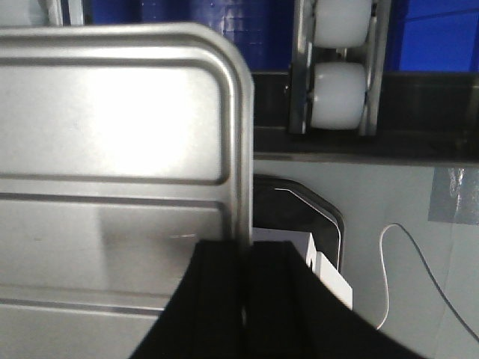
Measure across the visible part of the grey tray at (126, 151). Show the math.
True size ~ 10.5 cm
Edges: (126, 26), (126, 313)
Size in the image = 313 - 26 = 287 px
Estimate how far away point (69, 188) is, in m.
0.13
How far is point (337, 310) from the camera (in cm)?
7.7
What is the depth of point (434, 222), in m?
0.90
